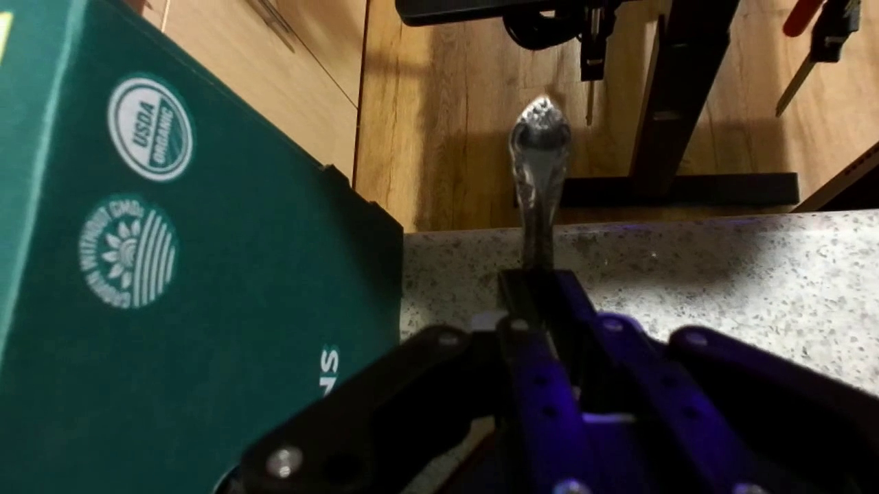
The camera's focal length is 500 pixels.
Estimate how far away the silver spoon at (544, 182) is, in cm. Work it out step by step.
True size ~ 1.7 cm
Edge pixels: (513, 179), (563, 184)
Apparent size = sqrt((563 - 513)**2 + (184 - 179)**2) = 50 px
Depth = focal length * true size / apparent size = 500 * 1.7 / 50 = 17.0 cm
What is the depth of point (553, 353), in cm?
11.1
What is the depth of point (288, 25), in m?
1.040
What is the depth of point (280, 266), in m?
0.235
